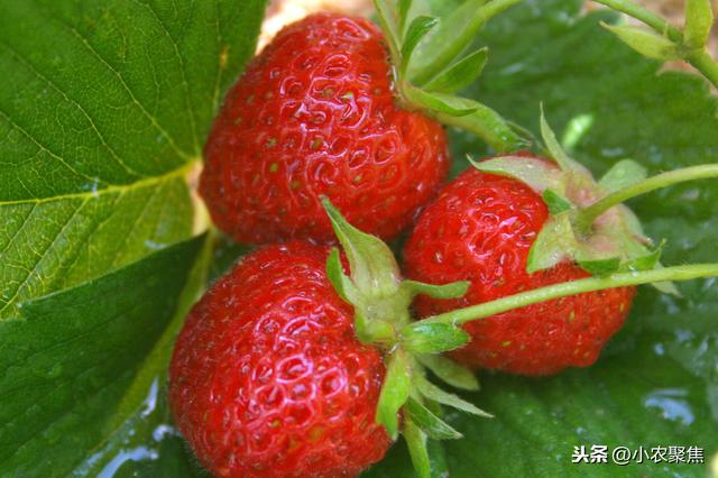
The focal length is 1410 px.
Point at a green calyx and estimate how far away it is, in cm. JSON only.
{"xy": [578, 218], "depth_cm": 18.0}
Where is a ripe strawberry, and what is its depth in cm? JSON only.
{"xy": [319, 139], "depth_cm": 18.3}
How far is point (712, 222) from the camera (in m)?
0.198
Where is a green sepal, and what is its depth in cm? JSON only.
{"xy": [365, 257], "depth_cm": 17.4}
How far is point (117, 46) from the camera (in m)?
0.181
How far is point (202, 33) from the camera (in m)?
0.192
